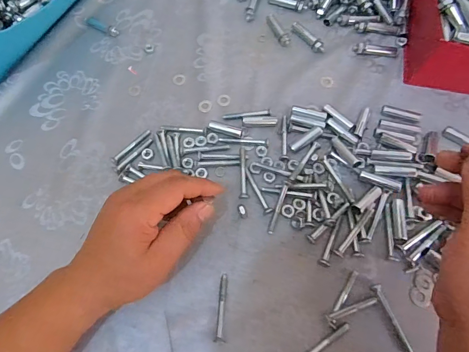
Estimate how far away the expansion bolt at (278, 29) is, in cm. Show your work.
Endpoints: (267, 15), (288, 45)
Real span ≈ 4.8 cm
Span in pixels = √((288 − 267)² + (45 − 15)²) = 37 px
Focal length ≈ 340 px
Distance = focal length × real span / span in pixels = 340 × 4.8 / 37 = 44.1 cm
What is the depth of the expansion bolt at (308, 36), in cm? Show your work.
Endpoints: (292, 24), (323, 51)
Real span ≈ 5.4 cm
Span in pixels = √((323 − 292)² + (51 − 24)²) = 41 px
Distance = focal length × real span / span in pixels = 340 × 5.4 / 41 = 44.8 cm
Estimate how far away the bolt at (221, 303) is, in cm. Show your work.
Endpoints: (224, 274), (219, 341)
Real span ≈ 6.2 cm
Span in pixels = √((224 − 219)² + (341 − 274)²) = 67 px
Distance = focal length × real span / span in pixels = 340 × 6.2 / 67 = 31.5 cm
